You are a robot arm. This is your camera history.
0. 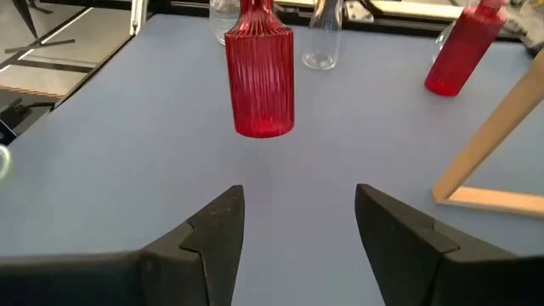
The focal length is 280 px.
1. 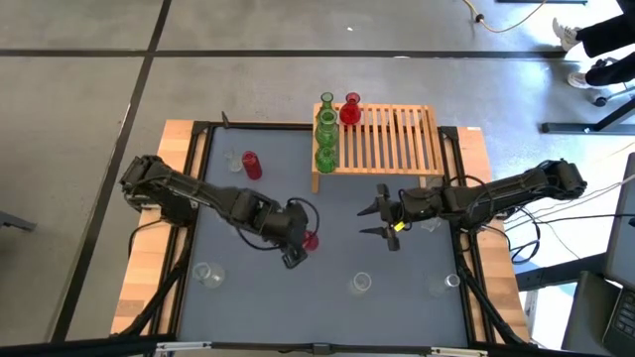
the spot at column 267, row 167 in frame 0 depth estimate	12.4 in
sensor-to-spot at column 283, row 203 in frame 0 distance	11.1 in
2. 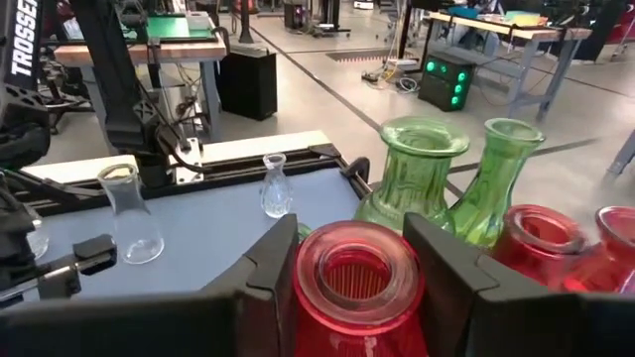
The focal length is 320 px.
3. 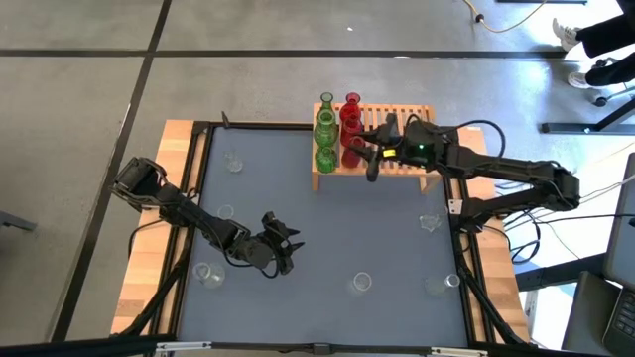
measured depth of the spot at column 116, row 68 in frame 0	17.3 in
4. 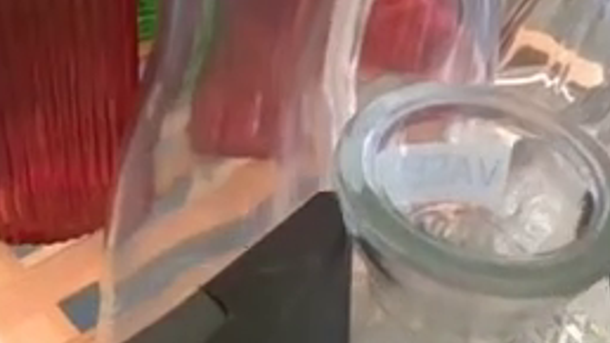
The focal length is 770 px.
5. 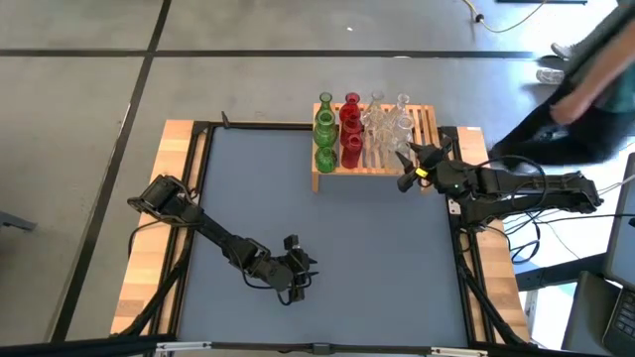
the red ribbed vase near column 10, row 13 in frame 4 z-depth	6.9 in
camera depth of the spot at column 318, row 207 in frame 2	23.4 in
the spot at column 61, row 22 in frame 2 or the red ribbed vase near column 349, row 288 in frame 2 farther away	the spot at column 61, row 22 in frame 2
